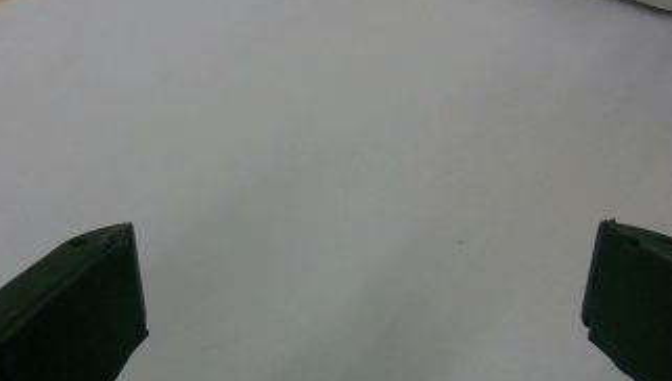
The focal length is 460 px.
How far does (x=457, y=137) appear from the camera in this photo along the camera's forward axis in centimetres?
24.1

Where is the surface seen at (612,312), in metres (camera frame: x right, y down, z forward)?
(0.051, 0.023, 0.083)

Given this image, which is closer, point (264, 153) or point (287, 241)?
point (287, 241)

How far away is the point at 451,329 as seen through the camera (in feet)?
0.589

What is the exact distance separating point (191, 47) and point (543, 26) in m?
0.224

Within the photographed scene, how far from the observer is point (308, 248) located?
0.203m

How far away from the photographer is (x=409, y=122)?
0.813ft

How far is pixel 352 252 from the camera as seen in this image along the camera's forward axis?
0.201 meters

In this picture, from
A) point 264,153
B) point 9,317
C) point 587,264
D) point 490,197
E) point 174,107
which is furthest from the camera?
point 174,107

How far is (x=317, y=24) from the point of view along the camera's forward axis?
0.994 ft

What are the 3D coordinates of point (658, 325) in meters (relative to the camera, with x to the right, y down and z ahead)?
(0.053, 0.022, 0.074)

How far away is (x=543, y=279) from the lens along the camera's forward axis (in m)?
0.191

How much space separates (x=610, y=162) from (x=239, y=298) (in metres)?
0.190

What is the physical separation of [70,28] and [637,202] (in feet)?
1.161

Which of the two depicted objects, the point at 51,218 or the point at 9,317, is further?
the point at 51,218

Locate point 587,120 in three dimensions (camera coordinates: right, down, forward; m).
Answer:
(0.133, -0.037, 0.244)

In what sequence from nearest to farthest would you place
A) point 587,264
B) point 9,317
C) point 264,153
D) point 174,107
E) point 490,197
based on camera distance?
point 9,317 → point 587,264 → point 490,197 → point 264,153 → point 174,107

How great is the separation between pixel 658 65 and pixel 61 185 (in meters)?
0.335

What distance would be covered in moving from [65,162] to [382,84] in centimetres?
17.7

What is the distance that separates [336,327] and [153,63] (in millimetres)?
203

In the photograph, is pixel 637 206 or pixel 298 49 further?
pixel 298 49

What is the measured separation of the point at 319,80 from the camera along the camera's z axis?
0.269m

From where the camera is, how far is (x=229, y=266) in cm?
19.8
